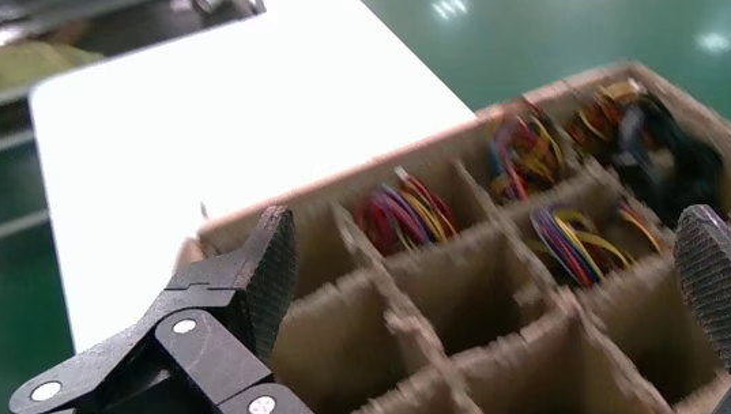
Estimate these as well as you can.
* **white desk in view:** Yes
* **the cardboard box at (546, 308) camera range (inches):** 14.9
